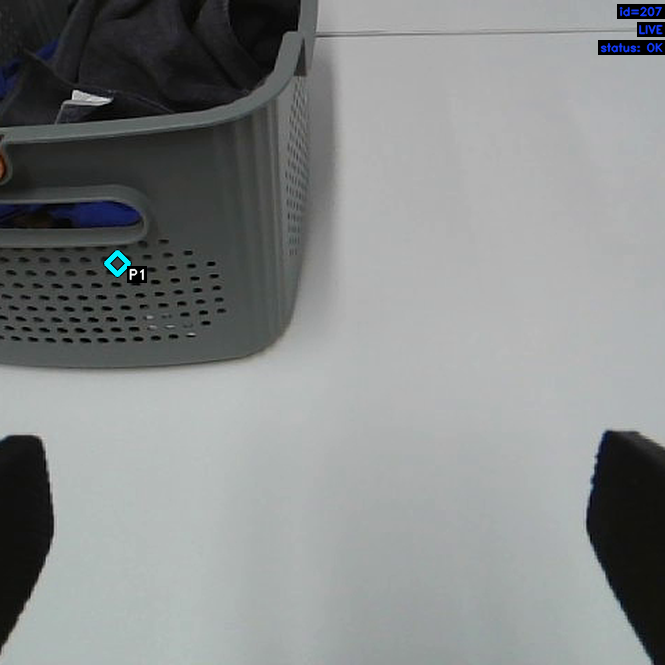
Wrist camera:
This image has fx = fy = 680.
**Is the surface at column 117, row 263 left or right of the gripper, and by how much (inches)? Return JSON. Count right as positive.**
{"right_in": -4.0}

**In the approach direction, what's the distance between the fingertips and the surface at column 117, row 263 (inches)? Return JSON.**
{"result_in": 9.2}

